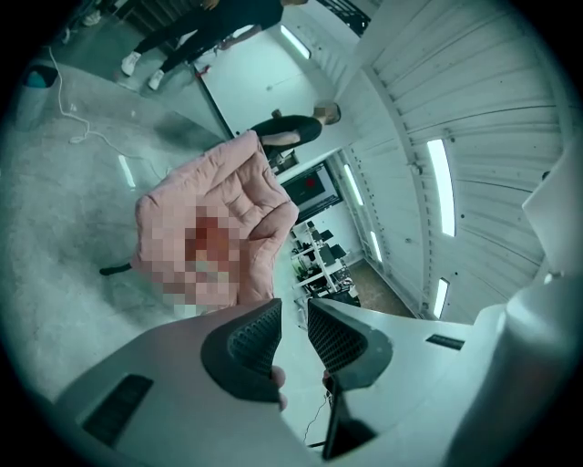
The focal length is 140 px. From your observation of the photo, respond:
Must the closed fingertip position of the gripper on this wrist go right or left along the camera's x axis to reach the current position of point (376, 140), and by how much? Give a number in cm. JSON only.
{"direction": "right", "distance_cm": 151.8}

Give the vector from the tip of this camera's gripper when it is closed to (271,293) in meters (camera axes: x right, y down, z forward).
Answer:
(-0.095, 0.206, 0.420)

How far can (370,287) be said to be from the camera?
13.238ft

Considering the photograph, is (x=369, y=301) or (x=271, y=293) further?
(x=369, y=301)

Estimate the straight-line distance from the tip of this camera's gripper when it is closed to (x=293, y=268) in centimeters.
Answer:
314.4

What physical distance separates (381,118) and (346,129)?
0.836 meters

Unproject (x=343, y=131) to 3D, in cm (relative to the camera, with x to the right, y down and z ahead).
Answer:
(102.2, -197.7, 234.2)

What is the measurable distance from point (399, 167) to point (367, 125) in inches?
38.23

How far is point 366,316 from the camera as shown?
0.212 ft

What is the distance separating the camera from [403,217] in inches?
94.95

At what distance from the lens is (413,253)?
2485 millimetres

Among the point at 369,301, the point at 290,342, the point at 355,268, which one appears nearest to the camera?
the point at 290,342

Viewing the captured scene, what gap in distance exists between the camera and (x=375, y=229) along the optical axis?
12.013 ft

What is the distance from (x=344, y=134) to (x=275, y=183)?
8.391 ft

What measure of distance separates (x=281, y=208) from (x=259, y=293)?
52.3 cm

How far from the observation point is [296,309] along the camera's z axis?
6.889 feet

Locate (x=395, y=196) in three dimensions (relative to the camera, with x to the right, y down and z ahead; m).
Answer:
(2.069, -0.671, 2.365)

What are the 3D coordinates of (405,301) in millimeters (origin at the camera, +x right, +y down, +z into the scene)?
(3268, 2082, 3070)

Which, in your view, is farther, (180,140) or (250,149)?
(180,140)

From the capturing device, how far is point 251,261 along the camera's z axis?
0.612 meters

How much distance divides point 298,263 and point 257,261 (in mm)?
2724

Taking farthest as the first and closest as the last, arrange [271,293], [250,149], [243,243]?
[243,243] → [250,149] → [271,293]

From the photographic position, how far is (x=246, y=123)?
2.180 m

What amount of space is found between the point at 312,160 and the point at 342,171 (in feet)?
5.287

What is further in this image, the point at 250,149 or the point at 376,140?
the point at 376,140

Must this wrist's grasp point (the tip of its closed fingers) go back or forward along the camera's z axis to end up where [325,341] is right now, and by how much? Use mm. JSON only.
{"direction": "back", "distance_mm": 34}

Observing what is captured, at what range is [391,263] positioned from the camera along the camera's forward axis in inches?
149.05
